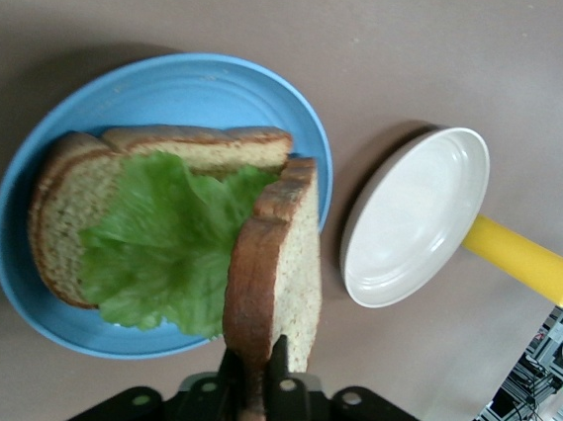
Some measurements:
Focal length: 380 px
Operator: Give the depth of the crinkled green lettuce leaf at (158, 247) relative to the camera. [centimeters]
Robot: Estimated at 21cm.
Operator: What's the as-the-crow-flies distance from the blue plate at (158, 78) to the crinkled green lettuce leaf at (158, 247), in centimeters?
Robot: 9cm
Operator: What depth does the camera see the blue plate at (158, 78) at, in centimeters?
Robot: It's about 19cm away.
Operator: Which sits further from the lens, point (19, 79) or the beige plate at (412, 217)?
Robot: Farther: the beige plate at (412, 217)
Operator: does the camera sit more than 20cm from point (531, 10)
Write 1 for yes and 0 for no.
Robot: 1
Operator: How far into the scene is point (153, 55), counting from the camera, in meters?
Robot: Roughly 0.20m from the viewpoint.
